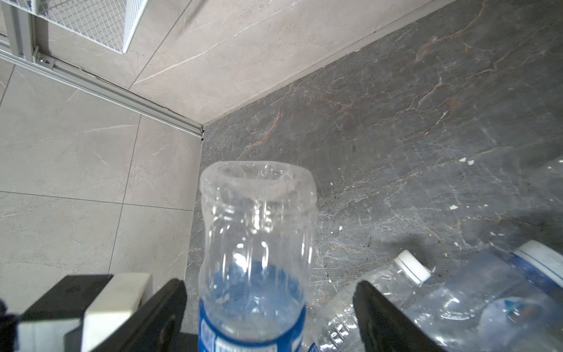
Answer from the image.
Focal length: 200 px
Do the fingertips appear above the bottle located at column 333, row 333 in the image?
yes
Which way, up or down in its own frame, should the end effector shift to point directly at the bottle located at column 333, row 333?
down
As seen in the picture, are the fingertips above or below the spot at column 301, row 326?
above
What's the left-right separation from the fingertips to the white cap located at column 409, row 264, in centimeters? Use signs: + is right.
16.0
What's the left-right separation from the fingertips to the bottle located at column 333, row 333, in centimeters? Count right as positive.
9.7
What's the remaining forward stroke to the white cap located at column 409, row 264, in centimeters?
9.3
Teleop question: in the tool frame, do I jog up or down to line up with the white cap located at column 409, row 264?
down
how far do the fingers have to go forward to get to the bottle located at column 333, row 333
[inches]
3.9
